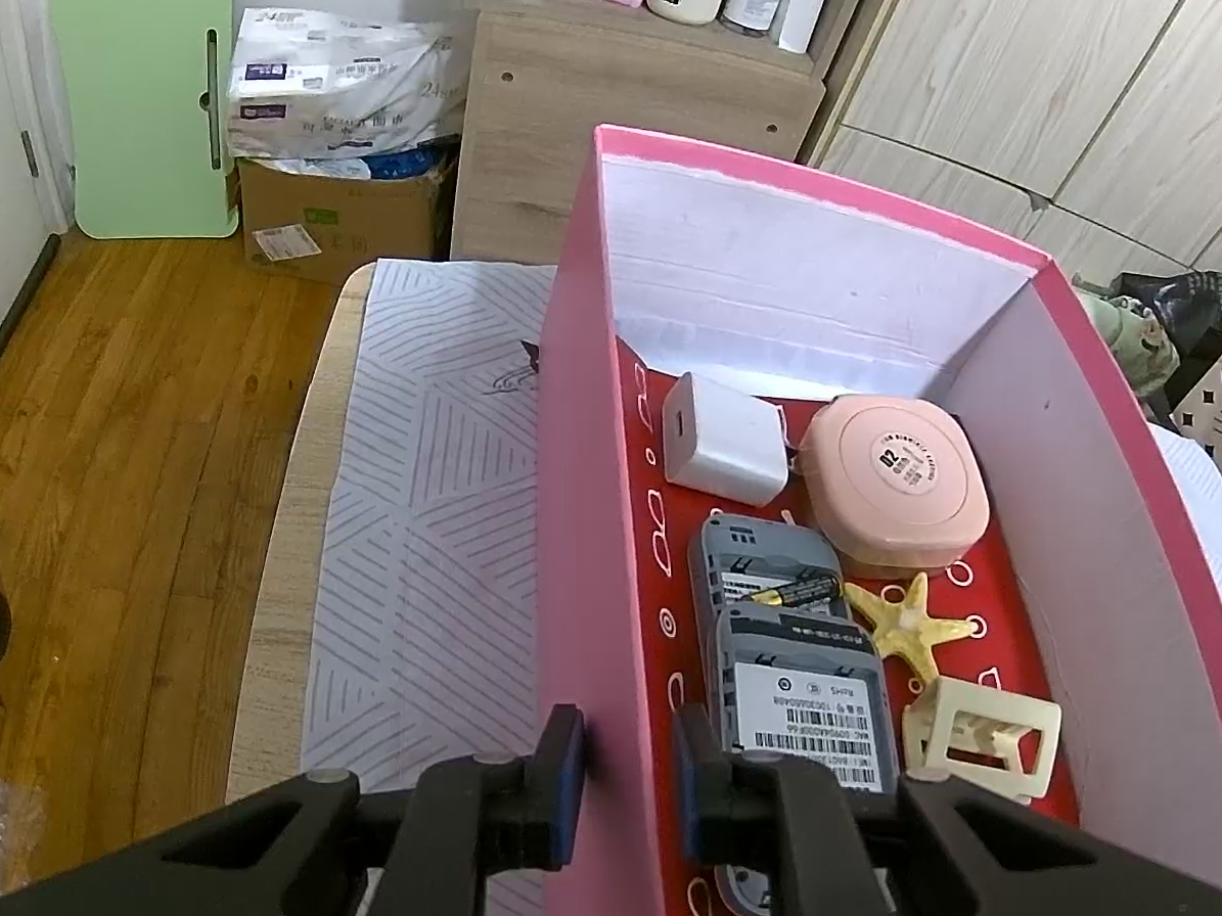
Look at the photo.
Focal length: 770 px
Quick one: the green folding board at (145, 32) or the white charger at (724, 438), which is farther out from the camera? The green folding board is the farther one.
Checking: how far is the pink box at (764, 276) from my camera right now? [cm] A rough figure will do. 29 centimetres from the camera.
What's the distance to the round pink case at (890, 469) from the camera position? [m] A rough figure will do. Maybe 0.29 metres.
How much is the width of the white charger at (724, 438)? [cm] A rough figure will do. My estimate is 5 centimetres.
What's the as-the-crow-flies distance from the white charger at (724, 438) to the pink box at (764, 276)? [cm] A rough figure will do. Approximately 7 centimetres.
